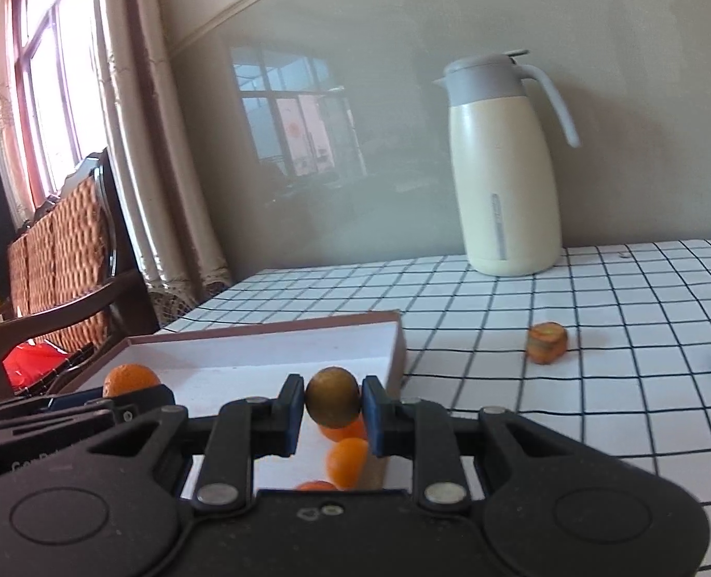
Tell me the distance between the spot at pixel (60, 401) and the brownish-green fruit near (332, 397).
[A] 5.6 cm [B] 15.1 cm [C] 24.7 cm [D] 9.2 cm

B

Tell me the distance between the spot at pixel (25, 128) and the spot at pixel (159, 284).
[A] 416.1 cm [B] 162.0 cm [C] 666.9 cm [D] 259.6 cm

B

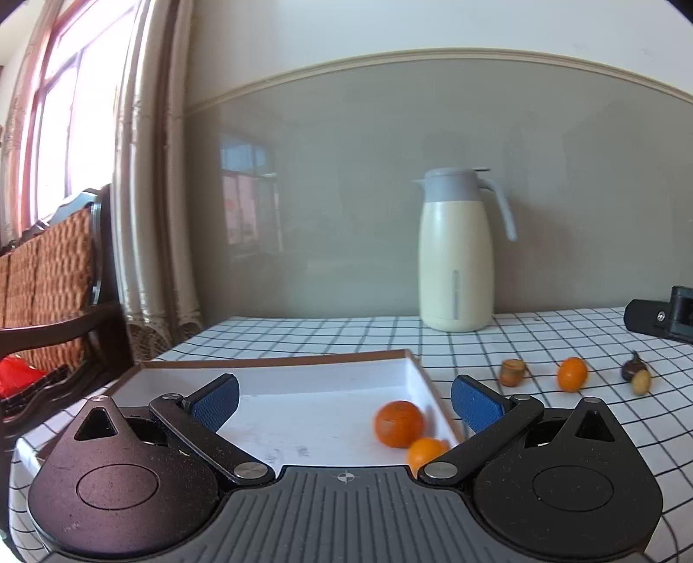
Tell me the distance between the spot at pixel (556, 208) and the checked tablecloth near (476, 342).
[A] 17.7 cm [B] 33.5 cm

B

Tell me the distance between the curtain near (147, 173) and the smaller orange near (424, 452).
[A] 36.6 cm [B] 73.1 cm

B

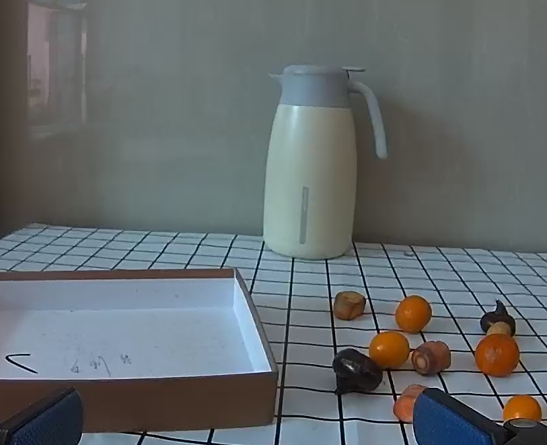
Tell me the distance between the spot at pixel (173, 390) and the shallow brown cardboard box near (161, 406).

1.5 cm

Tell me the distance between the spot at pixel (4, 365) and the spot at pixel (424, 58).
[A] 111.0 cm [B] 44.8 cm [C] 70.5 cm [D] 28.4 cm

C

